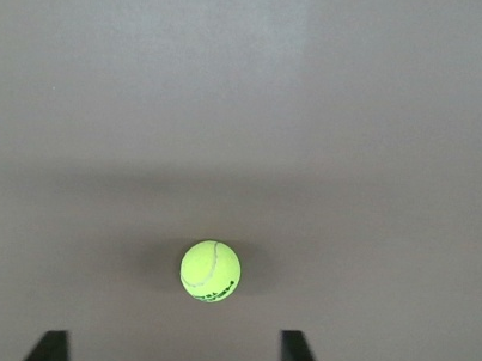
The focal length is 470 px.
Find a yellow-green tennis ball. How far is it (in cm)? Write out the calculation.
Position in the image: (208, 263)
Edges: (210, 240), (210, 301)
Span in pixels = 301 − 240 = 61 px
Physical span ≈ 6.9 cm
Depth = focal length × physical span ÷ span in pixels = 470 × 6.9 ÷ 61 = 53.2 cm
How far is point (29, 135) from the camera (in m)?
0.528
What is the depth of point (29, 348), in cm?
57.5
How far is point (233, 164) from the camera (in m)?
0.538
